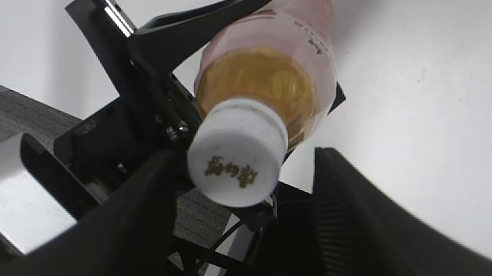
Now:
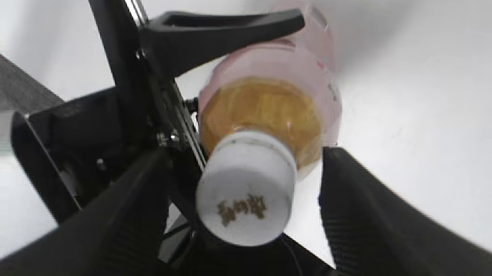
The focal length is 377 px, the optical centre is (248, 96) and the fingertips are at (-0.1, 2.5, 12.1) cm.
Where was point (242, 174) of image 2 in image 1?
[224, 138]
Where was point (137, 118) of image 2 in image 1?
[145, 119]
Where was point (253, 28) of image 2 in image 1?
[229, 7]
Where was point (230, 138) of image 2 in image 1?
[215, 108]
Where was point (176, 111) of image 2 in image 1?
[185, 106]
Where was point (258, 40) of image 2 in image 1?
[238, 17]
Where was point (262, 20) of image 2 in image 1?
out of view
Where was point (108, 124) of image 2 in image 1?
[121, 131]
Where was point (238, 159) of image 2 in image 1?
[219, 124]
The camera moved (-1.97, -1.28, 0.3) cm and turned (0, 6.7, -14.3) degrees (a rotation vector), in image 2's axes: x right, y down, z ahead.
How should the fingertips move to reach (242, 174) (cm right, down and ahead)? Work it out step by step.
In image 1: (224, 138)
Lens distortion: small
Without the rotation = (224, 138) rotated by (0, -6.7, 14.3) degrees = (170, 126)
Disparity in x = 170 - 242 = -72 px
Pixels from centre = 170 - 248 = -78 px
Depth = (focal length · move right - pixels from centre · move ahead) / disparity = (377 · (-1.97) - (-78) · 0.3) / (-72) = (-742.69 - (-23.4)) / (-72) = -719.29 / (-72) = 10.0 cm
Right of the camera = (x - centre x) · depth / focal length = (242 - 248) · 10.0 / 377 = -0.2 cm
Down from the camera = (y - centre y) · depth / focal length = (174 - 96) · 10.0 / 377 = 2.1 cm
Offset = (right, down, depth) - fingertips = (-0.2, 2.1, 10.0) - (-0.1, 2.5, 12.1) = (-0.1, -0.4, -2.1) cm
Between the fingers? maybe
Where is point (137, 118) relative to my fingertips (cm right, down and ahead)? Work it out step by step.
In image 1: (145, 119)
Lens distortion: small
Without the rotation = (145, 119) rotated by (0, -6.7, 14.3) degrees = (94, 87)
Disparity in x = 94 - 137 = -43 px
Pixels from centre = 94 - 248 = -154 px
Depth = (focal length · move right - pixels from centre · move ahead) / disparity = (377 · (-1.97) - (-154) · 0.3) / (-43) = (-742.69 - (-46.2)) / (-43) = -696.49 / (-43) = 16.2 cm
Right of the camera = (x - centre x) · depth / focal length = (137 - 248) · 16.2 / 377 = -4.8 cm
Down from the camera = (y - centre y) · depth / focal length = (118 - 96) · 16.2 / 377 = 0.9 cm
Offset = (right, down, depth) - fingertips = (-4.8, 0.9, 16.2) - (-0.1, 2.5, 12.1) = (-4.7, -1.6, 4.1) cm
Between the fingers? no
